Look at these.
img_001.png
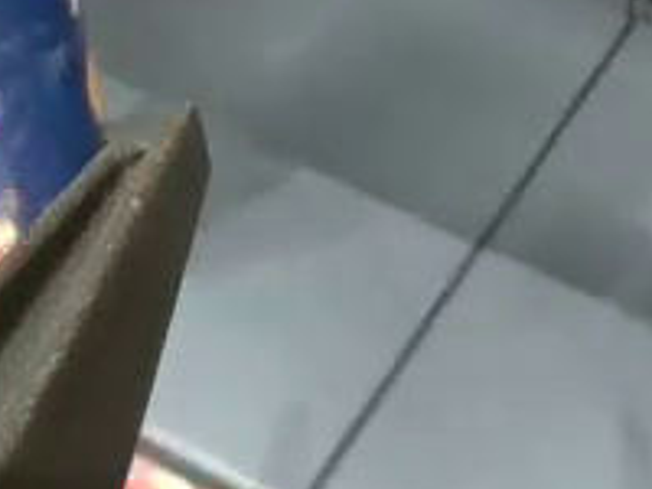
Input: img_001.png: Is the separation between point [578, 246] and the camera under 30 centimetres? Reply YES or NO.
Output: NO
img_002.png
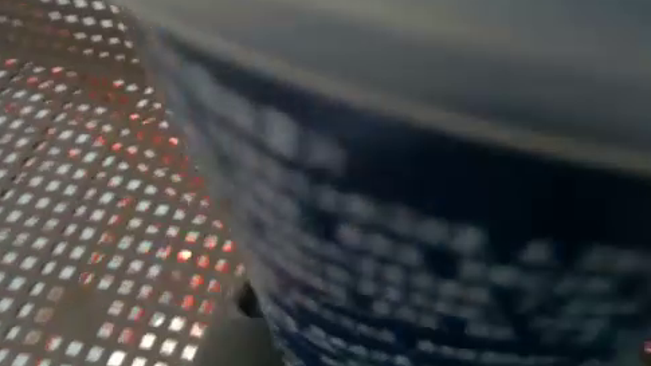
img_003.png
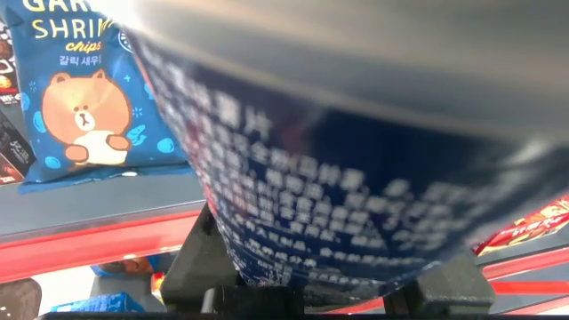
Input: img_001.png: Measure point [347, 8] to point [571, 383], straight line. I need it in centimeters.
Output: 21.3 centimetres
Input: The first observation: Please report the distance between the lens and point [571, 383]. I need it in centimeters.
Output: 37.2 centimetres
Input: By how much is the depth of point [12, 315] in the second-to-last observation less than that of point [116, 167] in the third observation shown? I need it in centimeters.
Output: 8.4 centimetres
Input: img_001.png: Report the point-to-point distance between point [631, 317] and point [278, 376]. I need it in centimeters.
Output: 12.8 centimetres
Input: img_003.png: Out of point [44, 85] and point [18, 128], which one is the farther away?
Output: point [18, 128]
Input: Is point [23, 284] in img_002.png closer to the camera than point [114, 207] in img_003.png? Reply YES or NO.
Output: YES
